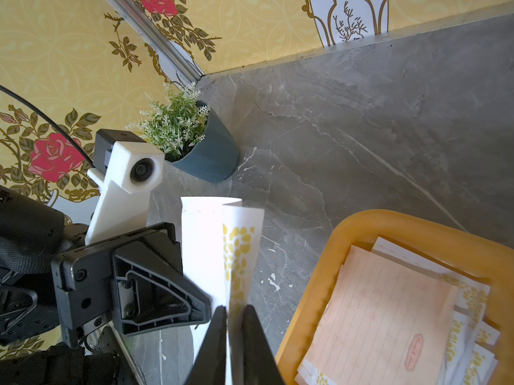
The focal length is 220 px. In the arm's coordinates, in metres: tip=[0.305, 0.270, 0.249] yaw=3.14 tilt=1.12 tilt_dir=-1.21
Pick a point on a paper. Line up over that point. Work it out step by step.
Paper: at (380, 337)
Going straight down, the gripper lands at: (340, 327)
Error right in the image ≈ 0.035 m
Error up in the image ≈ -0.009 m
Image right, in the arm's axes = (cos(yaw), sin(yaw)) = (cos(3.14), sin(3.14)) = (-1.000, 0.002)
Image up, in the arm's axes = (-sin(yaw), cos(yaw)) = (-0.002, -1.000)
Move = error right × image right + error up × image up = 0.035 × (-1.000, 0.002) + (-0.009) × (-0.002, -1.000) = (-0.035, 0.009) m
Goal = tip + move = (0.305, 0.270) + (-0.035, 0.009) = (0.270, 0.279) m
Distance to move = √((-0.035)² + 0.009²) = 0.036 m
Lined up already (within 0.02 m)? 0.036 ≥ 0.02, so no
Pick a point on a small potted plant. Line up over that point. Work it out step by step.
Small potted plant: at (182, 127)
Going straight down, the gripper lands at: (340, 327)
Error right in the image ≈ -0.157 m
Error up in the image ≈ 0.276 m
Image right, in the arm's axes = (cos(yaw), sin(yaw)) = (cos(3.14), sin(3.14)) = (-1.000, 0.002)
Image up, in the arm's axes = (-sin(yaw), cos(yaw)) = (-0.002, -1.000)
Move = error right × image right + error up × image up = -0.157 × (-1.000, 0.002) + 0.276 × (-0.002, -1.000) = (0.156, -0.276) m
Goal = tip + move = (0.305, 0.270) + (0.156, -0.276) = (0.461, -0.006) m
Distance to move = √(0.156² + (-0.276)²) = 0.317 m
Lined up already (within 0.02 m)? 0.317 ≥ 0.02, so no
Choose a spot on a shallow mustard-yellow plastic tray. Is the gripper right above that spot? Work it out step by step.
Shallow mustard-yellow plastic tray: at (480, 258)
Going straight down, the gripper lands at: (340, 327)
Error right in the image ≈ 0.131 m
Error up in the image ≈ 0.049 m
Image right, in the arm's axes = (cos(yaw), sin(yaw)) = (cos(3.14), sin(3.14)) = (-1.000, 0.002)
Image up, in the arm's axes = (-sin(yaw), cos(yaw)) = (-0.002, -1.000)
Move = error right × image right + error up × image up = 0.131 × (-1.000, 0.002) + 0.049 × (-0.002, -1.000) = (-0.131, -0.049) m
Goal = tip + move = (0.305, 0.270) + (-0.131, -0.049) = (0.174, 0.221) m
Distance to move = √((-0.131)² + (-0.049)²) = 0.140 m
Lined up (within 0.02 m)? 0.140 ≥ 0.02, so no
